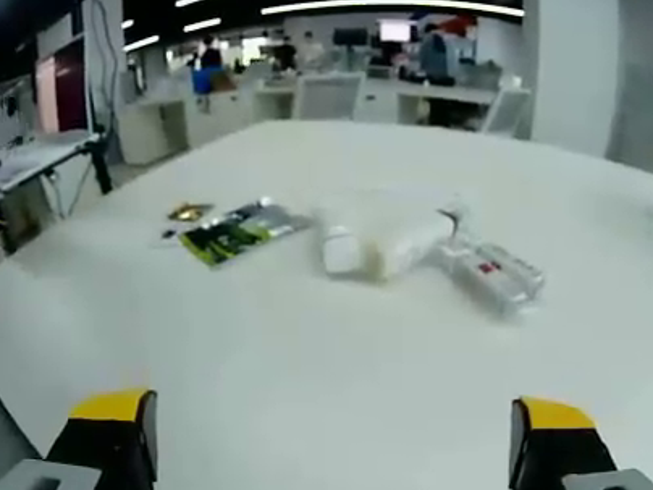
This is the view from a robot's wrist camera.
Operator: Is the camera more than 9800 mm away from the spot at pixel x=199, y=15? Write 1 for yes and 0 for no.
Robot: 0
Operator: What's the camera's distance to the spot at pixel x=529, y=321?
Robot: roughly 28.7 cm
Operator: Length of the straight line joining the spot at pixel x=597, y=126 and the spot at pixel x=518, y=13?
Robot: roughly 387.8 cm
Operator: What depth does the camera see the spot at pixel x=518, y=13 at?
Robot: roughly 421.8 cm
